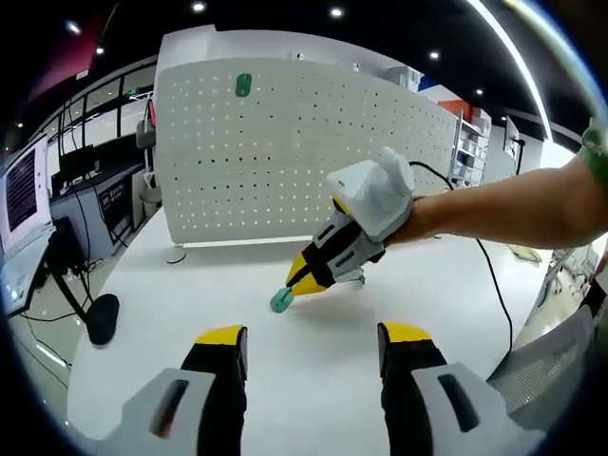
- The small green hook assembly at x=281, y=301 vs the white pegboard mounting plate at x=285, y=152, which is nearer the lens?
- the small green hook assembly
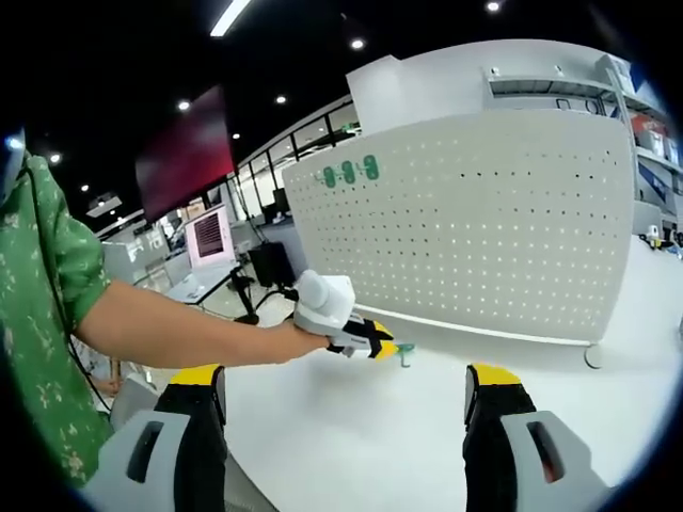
- The pegboard at x=480, y=224 vs the green hook at x=404, y=351, which is nearer the lens?
- the pegboard
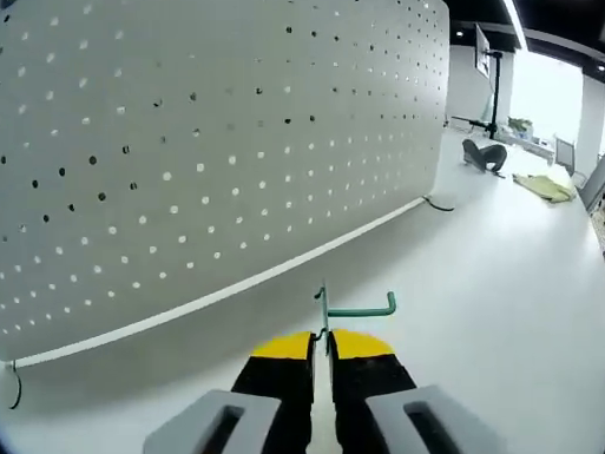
- The white counter at x=500, y=280 vs the white perforated pegboard panel at x=205, y=126, which is nearer the lens?
- the white perforated pegboard panel
